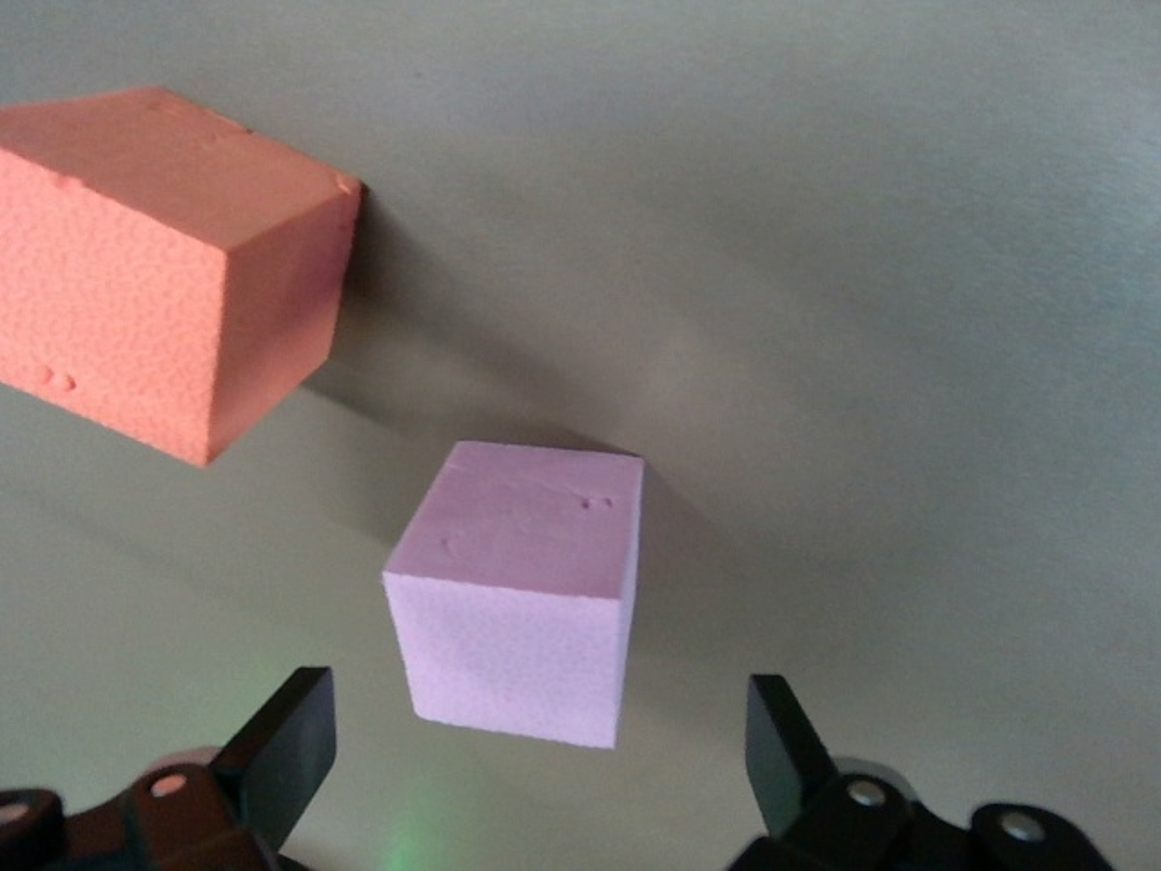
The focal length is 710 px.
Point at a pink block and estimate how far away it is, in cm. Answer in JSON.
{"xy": [526, 590], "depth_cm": 17.1}
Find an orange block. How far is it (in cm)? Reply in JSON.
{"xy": [173, 264], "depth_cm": 13.9}
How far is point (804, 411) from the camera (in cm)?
20.1
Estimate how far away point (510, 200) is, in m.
0.182
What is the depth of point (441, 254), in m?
0.193
